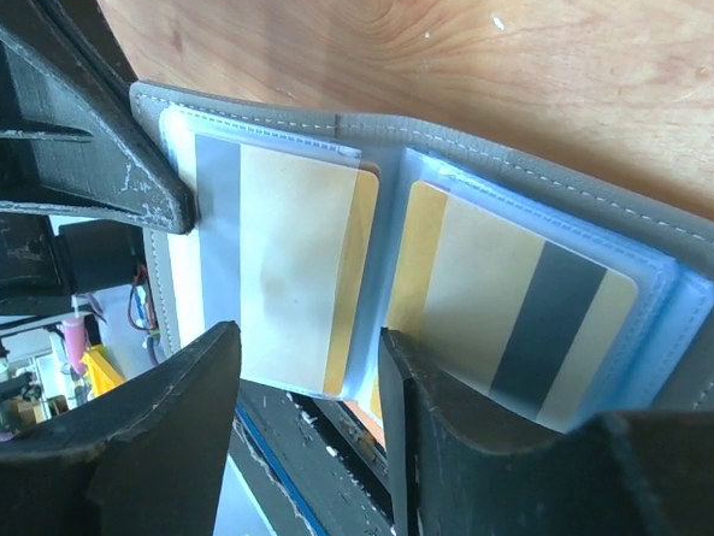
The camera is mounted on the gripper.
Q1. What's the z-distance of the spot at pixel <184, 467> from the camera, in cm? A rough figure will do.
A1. 9 cm

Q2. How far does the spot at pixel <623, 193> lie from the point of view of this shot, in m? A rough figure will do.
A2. 0.10 m

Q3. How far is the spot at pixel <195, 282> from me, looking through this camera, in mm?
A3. 155 mm

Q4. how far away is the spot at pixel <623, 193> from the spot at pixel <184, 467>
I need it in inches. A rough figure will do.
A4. 4 in

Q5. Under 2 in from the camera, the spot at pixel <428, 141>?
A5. no

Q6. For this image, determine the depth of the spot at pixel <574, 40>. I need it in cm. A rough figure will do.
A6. 12 cm

